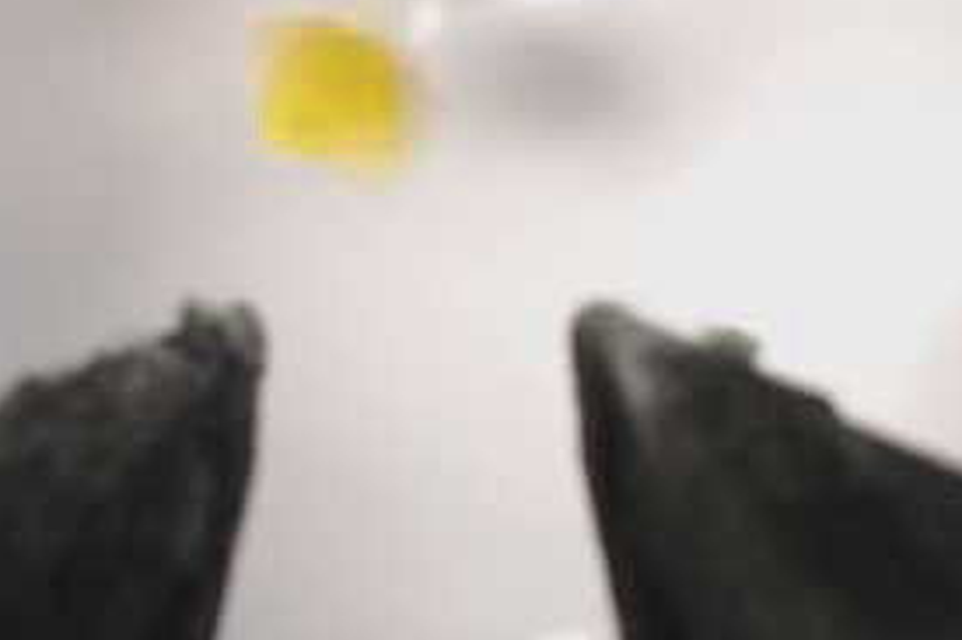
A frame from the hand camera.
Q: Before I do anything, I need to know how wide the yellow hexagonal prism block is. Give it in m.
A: 0.018 m
